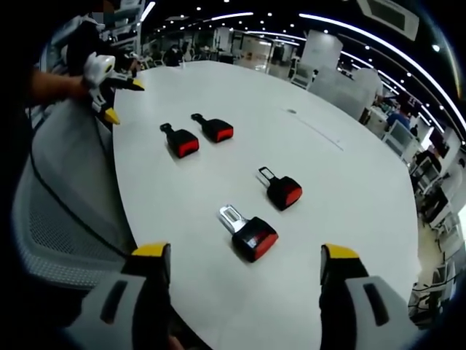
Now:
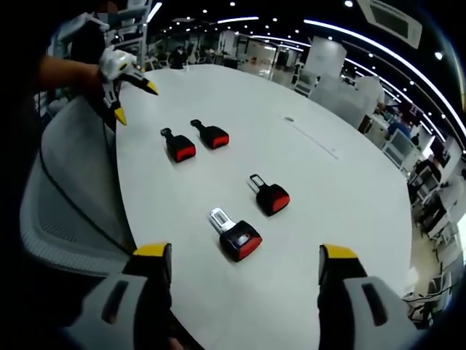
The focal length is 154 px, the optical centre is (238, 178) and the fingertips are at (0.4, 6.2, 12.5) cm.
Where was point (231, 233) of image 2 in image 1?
[245, 232]
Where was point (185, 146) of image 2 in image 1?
[187, 140]
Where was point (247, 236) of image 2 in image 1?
[262, 234]
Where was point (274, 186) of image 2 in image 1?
[285, 178]
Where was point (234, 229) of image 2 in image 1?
[248, 226]
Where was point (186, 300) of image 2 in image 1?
[192, 302]
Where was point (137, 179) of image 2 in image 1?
[136, 178]
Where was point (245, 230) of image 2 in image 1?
[260, 227]
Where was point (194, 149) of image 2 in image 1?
[197, 143]
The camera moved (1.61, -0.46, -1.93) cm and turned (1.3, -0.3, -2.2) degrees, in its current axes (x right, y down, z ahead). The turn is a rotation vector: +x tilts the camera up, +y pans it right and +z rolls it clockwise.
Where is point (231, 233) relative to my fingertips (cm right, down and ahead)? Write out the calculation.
Same point in image 1: (245, 232)
Lens distortion: small
Without the rotation = (245, 232) rotated by (-1.3, 0.3, 2.2) degrees = (244, 236)
Disparity in x = 244 − 231 = 13 px
Pixels from centre = 244 − 238 = 6 px
Depth = (focal length × move right − pixels from centre × move ahead) ÷ disparity = (154 × 1.61 − 6 × (-1.93)) ÷ 13 = (247.94 − (-11.58)) ÷ 13 = 259.52 ÷ 13 = 20.0 cm
Right of the camera ≈ -0.9 cm
Down from the camera ≈ 7.5 cm
Offset = (right, down, depth) − fingertips = (-0.9, 7.5, 20.0) − (0.4, 6.2, 12.5) = (-1.3, 1.3, 7.5) cm
Between the fingers? no
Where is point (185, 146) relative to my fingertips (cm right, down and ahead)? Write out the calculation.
Same point in image 1: (187, 140)
Lens distortion: small
Without the rotation = (187, 140) rotated by (-1.3, 0.3, 2.2) degrees = (190, 142)
Disparity in x = 190 − 185 = 5 px, too small to triangulate
Estimated depth ≈ 30.2 cm
Right of the camera ≈ -11.0 cm
Down from the camera ≈ -6.7 cm
Offset = (right, down, depth) − fingertips = (-11.0, -6.7, 30.2) − (0.4, 6.2, 12.5) = (-11.4, -12.9, 17.7) cm
Between the fingers? no
